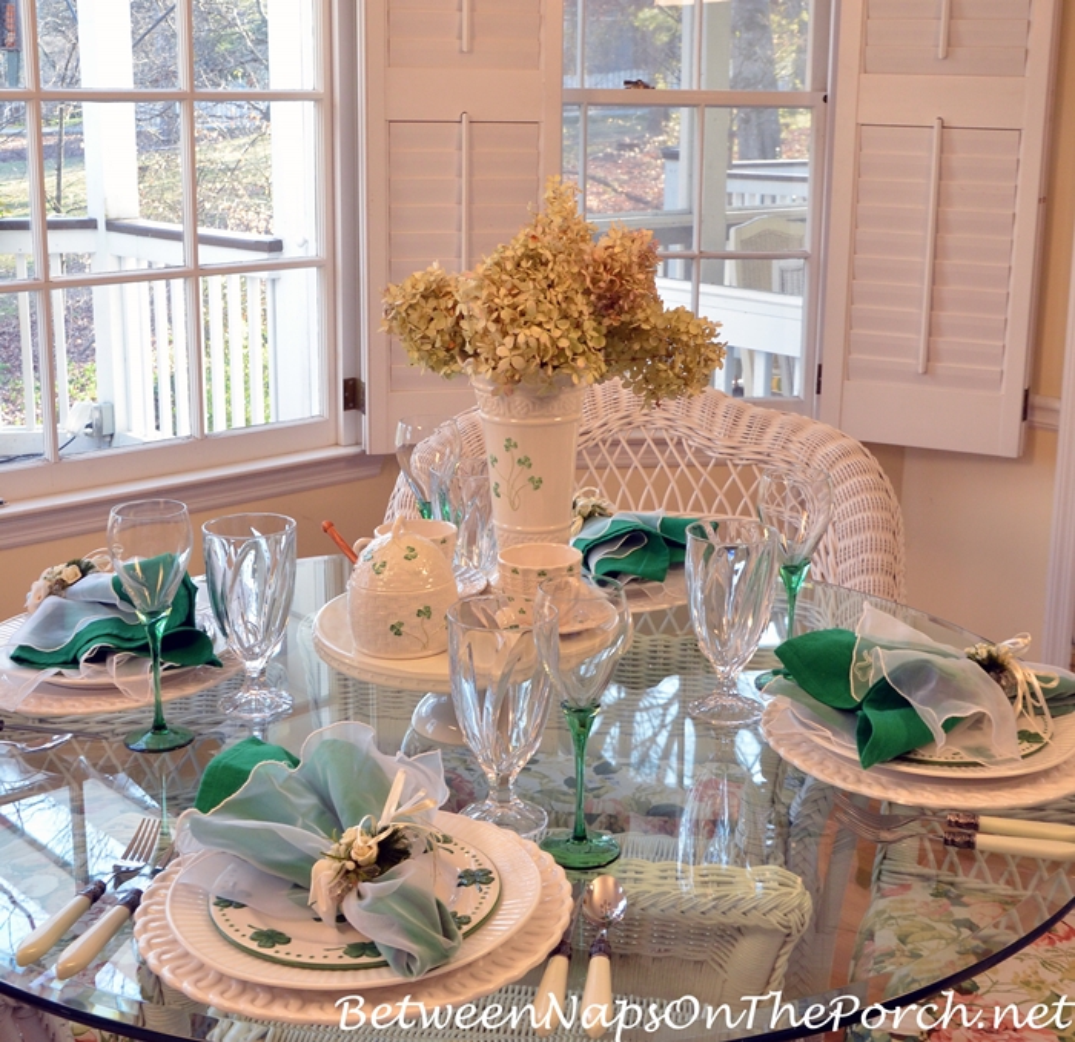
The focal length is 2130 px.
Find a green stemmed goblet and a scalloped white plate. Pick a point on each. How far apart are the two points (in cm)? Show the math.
Green stemmed goblet: pixel (584, 689), depth ≈ 163.1 cm
Scalloped white plate: pixel (326, 999), depth ≈ 143.9 cm
Offset across the image ≈ 26.4 cm
Depth offset = 163.1 − 143.9 = 19.2 cm
Straight-line distance = √(offset across the image² + depth offset²) = √(26.4² + 19.2²) = 32.6 cm
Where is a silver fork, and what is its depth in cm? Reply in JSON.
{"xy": [92, 892], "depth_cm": 159.8}
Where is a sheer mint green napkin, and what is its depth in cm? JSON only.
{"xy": [312, 830], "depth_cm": 156.2}
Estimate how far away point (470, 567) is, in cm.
215.3
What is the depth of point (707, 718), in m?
1.968
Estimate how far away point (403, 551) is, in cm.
192.8
